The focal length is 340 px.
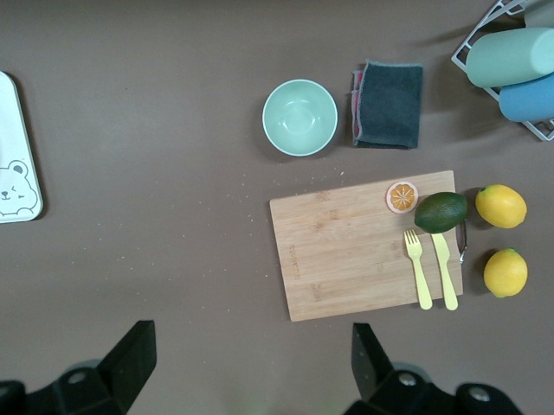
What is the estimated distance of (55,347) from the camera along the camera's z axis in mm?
671

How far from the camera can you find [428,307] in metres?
0.622

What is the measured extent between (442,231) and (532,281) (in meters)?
0.244

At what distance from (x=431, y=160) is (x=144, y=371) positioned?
1.917 feet

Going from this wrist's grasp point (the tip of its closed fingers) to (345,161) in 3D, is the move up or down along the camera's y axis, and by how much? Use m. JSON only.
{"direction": "up", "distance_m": 0.145}

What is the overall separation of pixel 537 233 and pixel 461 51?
0.359 meters

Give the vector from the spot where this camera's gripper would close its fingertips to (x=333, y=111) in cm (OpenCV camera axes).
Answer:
(9.8, -21.5, 37.1)

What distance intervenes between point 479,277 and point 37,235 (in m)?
0.844

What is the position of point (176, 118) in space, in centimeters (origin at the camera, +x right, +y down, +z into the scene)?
(-18.2, -16.0, 59.1)

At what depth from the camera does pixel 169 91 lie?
0.583m

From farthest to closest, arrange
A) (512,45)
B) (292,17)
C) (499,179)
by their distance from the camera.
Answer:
(499,179) → (292,17) → (512,45)

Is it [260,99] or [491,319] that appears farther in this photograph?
[491,319]

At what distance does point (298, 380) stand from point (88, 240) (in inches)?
19.51

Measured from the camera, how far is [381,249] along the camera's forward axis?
610mm

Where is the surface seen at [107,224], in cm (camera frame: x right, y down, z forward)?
(-32.2, 2.9, 62.6)

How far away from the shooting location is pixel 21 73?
581 mm

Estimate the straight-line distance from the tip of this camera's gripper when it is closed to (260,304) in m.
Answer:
0.502

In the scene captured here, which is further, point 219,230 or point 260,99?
point 219,230

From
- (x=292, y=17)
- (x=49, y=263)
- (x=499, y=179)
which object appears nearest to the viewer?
(x=292, y=17)

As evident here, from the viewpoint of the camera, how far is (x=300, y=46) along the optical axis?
0.568 metres

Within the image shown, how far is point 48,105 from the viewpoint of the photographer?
589 millimetres

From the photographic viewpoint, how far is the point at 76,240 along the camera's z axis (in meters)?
0.633

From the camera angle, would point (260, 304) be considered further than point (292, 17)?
Yes

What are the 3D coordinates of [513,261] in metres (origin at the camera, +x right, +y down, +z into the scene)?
(0.407, 0.091, 0.576)

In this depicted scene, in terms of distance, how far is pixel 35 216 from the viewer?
24.39 inches

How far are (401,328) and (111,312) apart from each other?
57.1 cm

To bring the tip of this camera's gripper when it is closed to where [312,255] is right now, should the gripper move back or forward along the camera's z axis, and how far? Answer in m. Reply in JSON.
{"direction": "forward", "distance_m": 0.451}
